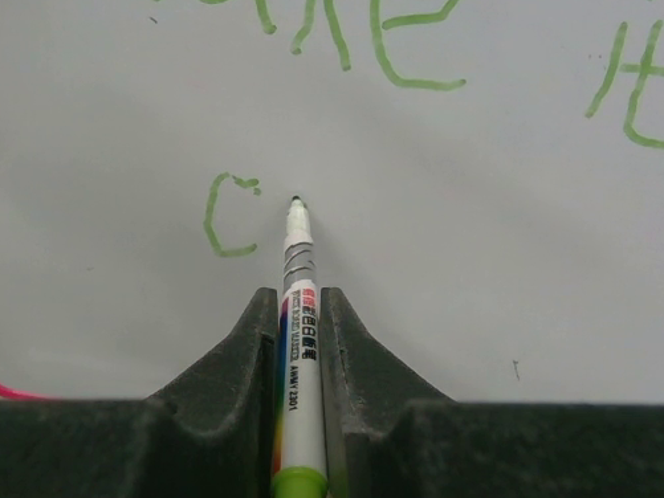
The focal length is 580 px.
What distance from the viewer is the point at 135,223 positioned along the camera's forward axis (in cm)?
21.9

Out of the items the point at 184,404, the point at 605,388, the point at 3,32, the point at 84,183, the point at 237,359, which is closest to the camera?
the point at 184,404

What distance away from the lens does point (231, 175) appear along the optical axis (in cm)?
21.2

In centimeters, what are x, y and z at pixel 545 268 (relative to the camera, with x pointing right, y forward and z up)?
(8.4, 23.0, -0.7)

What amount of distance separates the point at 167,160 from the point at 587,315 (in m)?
0.18

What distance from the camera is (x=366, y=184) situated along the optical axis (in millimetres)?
215

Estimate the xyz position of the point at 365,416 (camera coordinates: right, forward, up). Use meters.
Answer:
(0.004, 0.070, -0.020)

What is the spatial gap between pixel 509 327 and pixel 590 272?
38mm

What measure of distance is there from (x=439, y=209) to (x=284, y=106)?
7.0cm

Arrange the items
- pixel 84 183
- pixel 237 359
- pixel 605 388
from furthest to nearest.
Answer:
pixel 605 388 → pixel 84 183 → pixel 237 359

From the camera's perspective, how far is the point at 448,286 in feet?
0.77

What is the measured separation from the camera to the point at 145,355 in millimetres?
244

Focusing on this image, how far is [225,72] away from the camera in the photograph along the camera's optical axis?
197 millimetres

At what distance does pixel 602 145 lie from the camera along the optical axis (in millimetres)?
209

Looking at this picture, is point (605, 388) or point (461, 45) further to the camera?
point (605, 388)

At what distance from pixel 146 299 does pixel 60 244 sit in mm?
40

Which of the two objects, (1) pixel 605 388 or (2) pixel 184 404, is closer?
(2) pixel 184 404

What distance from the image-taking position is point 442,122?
0.675 ft

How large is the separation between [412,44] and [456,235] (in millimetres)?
73

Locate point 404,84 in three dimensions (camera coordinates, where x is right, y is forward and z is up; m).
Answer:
(0.025, 0.200, 0.057)

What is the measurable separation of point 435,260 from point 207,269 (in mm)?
90

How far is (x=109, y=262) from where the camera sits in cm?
22.6

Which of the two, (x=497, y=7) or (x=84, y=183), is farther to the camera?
(x=84, y=183)
